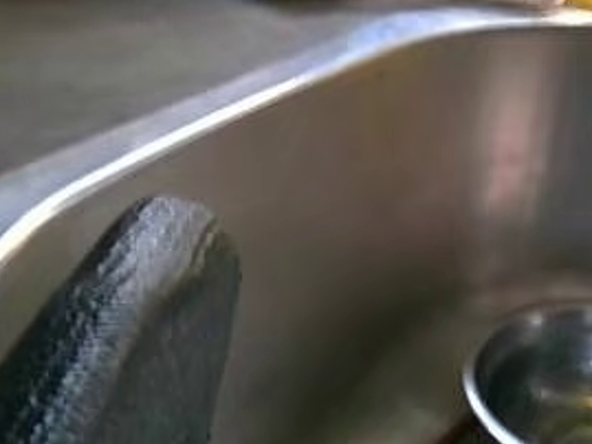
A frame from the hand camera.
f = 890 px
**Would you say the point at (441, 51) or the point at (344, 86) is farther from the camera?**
The point at (441, 51)

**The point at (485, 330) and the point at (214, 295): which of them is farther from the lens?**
The point at (485, 330)

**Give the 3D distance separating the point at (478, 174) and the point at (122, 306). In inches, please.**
18.1 inches

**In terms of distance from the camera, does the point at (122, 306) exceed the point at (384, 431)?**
No

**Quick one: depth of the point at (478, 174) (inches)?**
20.4 inches

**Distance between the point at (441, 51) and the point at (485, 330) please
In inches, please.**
6.6 inches

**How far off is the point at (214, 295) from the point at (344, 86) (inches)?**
13.0 inches

